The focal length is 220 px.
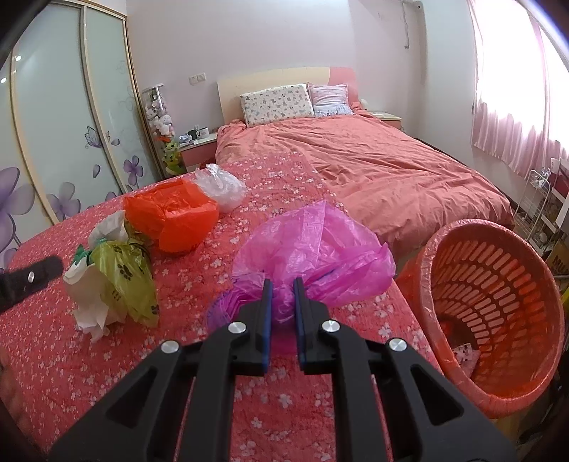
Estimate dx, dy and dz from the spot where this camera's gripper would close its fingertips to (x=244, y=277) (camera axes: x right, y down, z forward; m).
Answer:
(-0.025, -0.009, 0.001)

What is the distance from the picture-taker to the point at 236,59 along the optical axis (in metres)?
1.669

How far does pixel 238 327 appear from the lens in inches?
3.01

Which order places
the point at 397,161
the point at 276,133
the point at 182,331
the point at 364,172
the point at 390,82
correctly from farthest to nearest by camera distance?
the point at 390,82
the point at 276,133
the point at 397,161
the point at 364,172
the point at 182,331

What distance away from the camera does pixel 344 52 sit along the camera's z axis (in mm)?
1756

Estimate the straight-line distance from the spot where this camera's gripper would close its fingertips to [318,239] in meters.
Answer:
0.045

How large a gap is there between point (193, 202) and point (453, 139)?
2943 mm

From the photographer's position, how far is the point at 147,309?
0.525ft

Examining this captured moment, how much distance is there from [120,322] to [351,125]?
1.856 meters

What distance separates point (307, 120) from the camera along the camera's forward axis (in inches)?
70.69

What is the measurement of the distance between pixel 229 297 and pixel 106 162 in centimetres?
182.0

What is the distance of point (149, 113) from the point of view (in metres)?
1.641

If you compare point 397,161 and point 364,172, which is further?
point 397,161

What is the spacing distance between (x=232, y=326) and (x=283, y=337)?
0.127ft

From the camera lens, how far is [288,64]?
1795 millimetres

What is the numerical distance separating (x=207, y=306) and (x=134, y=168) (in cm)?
206.2

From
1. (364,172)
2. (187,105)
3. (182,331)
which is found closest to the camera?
(182,331)

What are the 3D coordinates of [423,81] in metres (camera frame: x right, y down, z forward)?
(1.878, -2.021, 1.947)

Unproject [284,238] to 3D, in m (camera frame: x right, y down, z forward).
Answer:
(0.001, 0.004, 0.153)

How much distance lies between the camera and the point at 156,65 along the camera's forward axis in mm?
1474

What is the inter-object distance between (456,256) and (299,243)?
0.288 m

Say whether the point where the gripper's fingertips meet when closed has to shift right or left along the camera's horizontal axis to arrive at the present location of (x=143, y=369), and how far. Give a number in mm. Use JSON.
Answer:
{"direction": "left", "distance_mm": 46}

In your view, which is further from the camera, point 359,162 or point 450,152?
point 450,152

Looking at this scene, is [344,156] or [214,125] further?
[214,125]

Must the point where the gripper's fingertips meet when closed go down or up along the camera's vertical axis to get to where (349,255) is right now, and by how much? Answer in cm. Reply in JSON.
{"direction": "up", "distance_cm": 2.2}

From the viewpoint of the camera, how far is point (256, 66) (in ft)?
5.783

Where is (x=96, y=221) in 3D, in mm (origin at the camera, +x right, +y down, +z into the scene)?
(-415, -25, 353)
